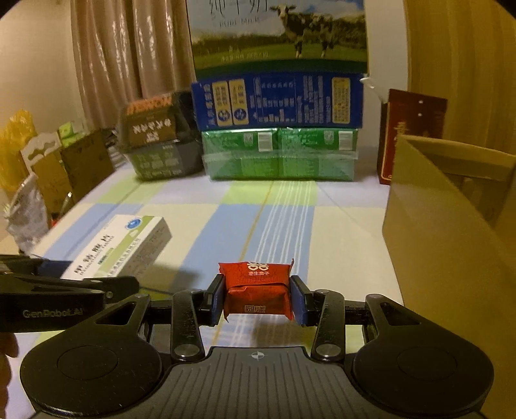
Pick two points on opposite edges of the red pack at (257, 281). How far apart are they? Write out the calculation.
Actual size ~ 2.9 cm
Endpoints: (256, 262), (259, 313)
Size in the image = sqrt((259 - 256)**2 + (313 - 262)**2) = 51 px
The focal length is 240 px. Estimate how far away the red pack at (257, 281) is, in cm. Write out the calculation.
Distance from the camera = focal length * actual size / size in the image = 240 * 2.9 / 51 = 13.6 cm
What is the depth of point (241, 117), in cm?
37.1
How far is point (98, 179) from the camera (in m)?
1.08
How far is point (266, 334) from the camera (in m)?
0.20
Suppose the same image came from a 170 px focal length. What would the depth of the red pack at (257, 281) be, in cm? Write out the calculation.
Distance from the camera = focal length * actual size / size in the image = 170 * 2.9 / 51 = 9.7 cm
